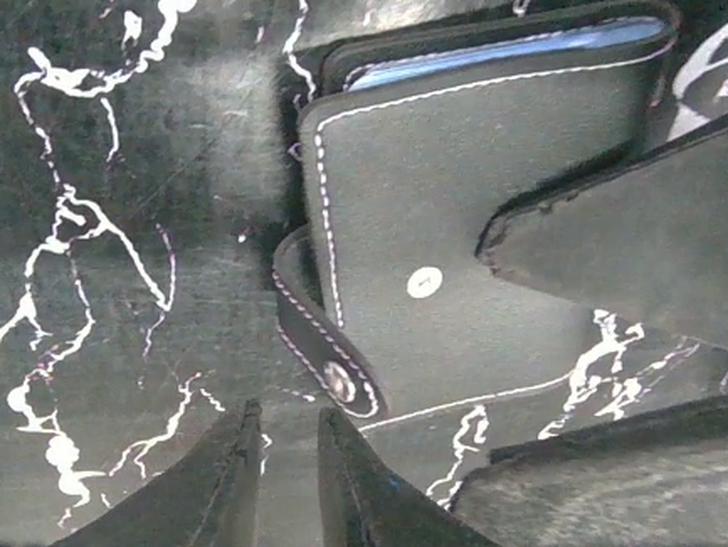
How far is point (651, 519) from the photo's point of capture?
8.8 centimetres

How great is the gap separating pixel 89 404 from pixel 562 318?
13.0cm

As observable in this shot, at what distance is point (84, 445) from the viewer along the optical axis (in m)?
0.199

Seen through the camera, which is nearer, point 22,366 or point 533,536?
point 533,536

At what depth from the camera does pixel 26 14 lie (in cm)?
12.3

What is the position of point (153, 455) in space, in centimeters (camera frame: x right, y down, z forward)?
(-6.3, 5.4, 21.0)

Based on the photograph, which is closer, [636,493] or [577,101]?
[636,493]

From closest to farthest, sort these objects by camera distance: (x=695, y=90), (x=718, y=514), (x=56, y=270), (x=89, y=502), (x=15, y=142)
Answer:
(x=718, y=514)
(x=15, y=142)
(x=56, y=270)
(x=695, y=90)
(x=89, y=502)

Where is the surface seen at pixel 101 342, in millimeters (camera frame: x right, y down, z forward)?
(-65, 17, 175)

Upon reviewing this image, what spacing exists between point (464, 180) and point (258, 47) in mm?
52

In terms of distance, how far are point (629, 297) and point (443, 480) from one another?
0.126 meters

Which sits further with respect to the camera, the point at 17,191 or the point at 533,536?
the point at 17,191

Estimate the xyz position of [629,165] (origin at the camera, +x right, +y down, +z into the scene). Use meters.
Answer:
(0.056, -0.022, 0.162)

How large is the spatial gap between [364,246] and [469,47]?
45mm

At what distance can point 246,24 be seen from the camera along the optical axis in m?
0.137

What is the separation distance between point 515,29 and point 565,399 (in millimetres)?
145

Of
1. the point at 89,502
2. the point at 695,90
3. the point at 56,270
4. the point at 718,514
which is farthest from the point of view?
the point at 89,502

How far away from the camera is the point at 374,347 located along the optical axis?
184mm

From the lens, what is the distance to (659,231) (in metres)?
0.165

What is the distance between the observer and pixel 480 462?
27.0 cm

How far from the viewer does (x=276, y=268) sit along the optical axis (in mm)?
166

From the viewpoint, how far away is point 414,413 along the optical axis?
0.680 feet

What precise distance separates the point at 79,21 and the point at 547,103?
0.303ft
